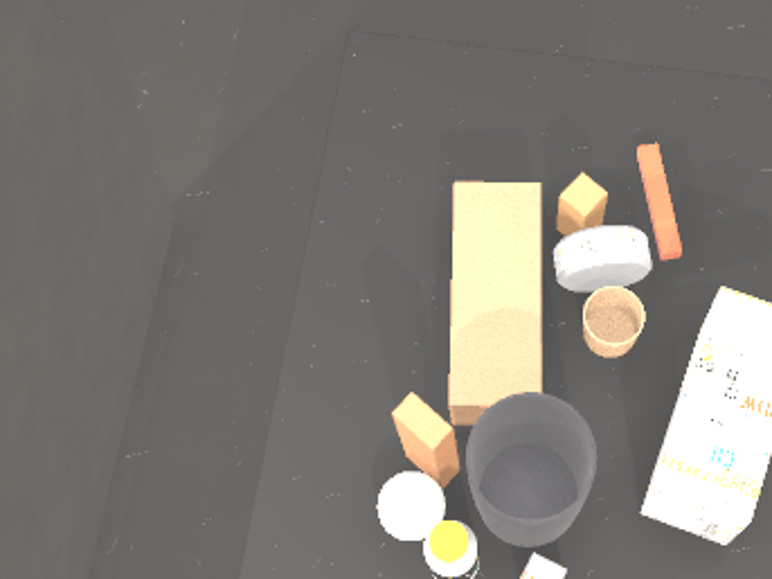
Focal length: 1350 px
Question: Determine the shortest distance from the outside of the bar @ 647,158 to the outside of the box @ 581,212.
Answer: Approx. 0.047 metres

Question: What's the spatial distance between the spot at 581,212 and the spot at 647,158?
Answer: Approx. 0.124 metres

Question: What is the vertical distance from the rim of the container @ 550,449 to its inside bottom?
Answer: Approx. 0.156 metres

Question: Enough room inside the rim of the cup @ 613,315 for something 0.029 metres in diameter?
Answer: Yes

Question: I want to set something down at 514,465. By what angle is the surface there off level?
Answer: Approx. 0°

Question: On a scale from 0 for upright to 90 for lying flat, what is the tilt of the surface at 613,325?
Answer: Approx. 89°

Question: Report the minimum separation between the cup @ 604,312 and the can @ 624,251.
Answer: Approx. 0.011 metres

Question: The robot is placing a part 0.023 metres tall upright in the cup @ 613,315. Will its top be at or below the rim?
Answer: Yes

